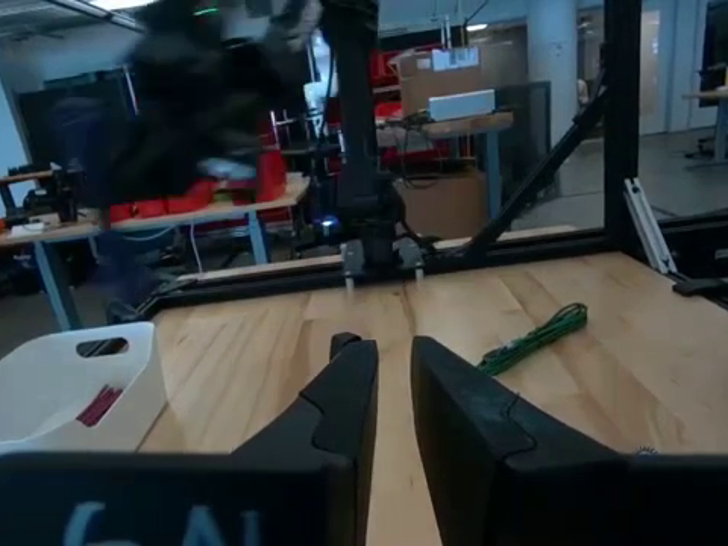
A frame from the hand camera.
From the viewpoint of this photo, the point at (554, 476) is 5 cm away.
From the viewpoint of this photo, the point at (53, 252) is 270 cm away.
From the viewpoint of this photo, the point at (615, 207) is 73 cm away.
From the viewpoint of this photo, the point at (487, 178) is 234 cm away.
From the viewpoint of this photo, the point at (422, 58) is 235 cm away.
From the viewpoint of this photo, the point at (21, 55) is 457 cm away.
